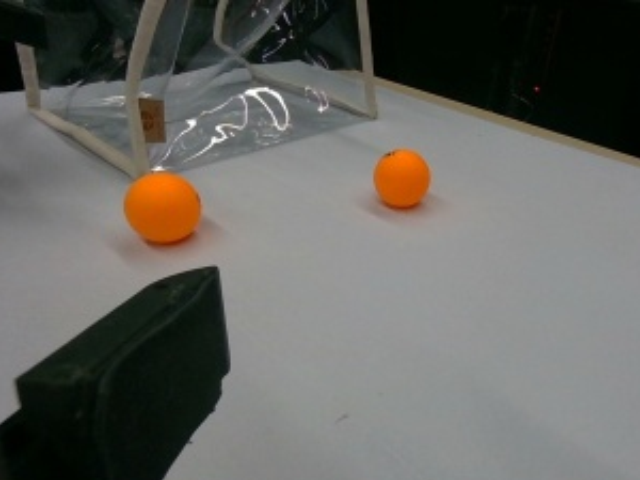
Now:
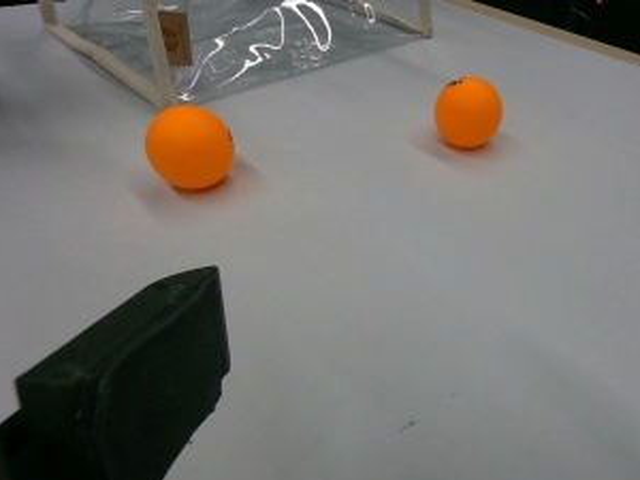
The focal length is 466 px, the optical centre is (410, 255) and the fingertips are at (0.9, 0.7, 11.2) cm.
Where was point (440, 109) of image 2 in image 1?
[378, 176]
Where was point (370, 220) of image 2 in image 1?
[318, 265]
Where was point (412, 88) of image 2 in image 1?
[359, 161]
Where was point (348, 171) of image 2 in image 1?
[300, 227]
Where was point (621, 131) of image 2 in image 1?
[535, 193]
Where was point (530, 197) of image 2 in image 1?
[454, 245]
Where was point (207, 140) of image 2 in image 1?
[178, 201]
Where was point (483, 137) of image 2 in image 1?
[415, 198]
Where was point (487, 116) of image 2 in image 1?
[417, 180]
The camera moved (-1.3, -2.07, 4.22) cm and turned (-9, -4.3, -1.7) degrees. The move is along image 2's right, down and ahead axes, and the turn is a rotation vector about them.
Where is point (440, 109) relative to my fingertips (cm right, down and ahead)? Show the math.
In image 1: (378, 176)
Lens distortion: small
Without the rotation = (378, 176) rotated by (9, 4.3, 1.7) degrees = (416, 98)
Disparity in x = 416 − 440 = -24 px
Pixels from centre = 416 − 410 = 6 px
Depth = (focal length × move right − pixels from centre × move ahead) ÷ disparity = (466 × (-1.3) − 6 × 4.22) ÷ (-24) = (-605.8 − 25.32) ÷ (-24) = -631.12 ÷ (-24) = 26.3 cm
Right of the camera = (x − centre x) × depth ÷ focal length = (440 − 410) × 26.3 ÷ 466 = 1.7 cm
Down from the camera = (y − centre y) × depth ÷ focal length = (109 − 255) × 26.3 ÷ 466 = -8.2 cm
Offset = (right, down, depth) − fingertips = (1.7, -8.2, 26.3) − (0.9, 0.7, 11.2) = (0.8, -8.9, 15.1) cm
Between the fingers? no
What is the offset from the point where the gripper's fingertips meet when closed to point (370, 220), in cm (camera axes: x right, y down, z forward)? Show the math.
In image 1: (318, 265)
Lens distortion: small
Without the rotation = (318, 265) rotated by (9, 4.3, 1.7) degrees = (354, 189)
Disparity in y = 189 − 220 = -31 px
Pixels from centre = 189 − 255 = -66 px
Depth = (focal length × move down − pixels from centre × move ahead) ÷ disparity = (466 × (-2.07) − (-66) × 4.22) ÷ (-31) = (-964.62 − (-278.52)) ÷ (-31) = -686.1 ÷ (-31) = 22.1 cm
Right of the camera = (x − centre x) × depth ÷ focal length = (370 − 410) × 22.1 ÷ 466 = -1.9 cm
Down from the camera = (y − centre y) × depth ÷ focal length = (220 − 255) × 22.1 ÷ 466 = -1.7 cm
Offset = (right, down, depth) − fingertips = (-1.9, -1.7, 22.1) − (0.9, 0.7, 11.2) = (-2.8, -2.4, 10.9) cm
Between the fingers? no
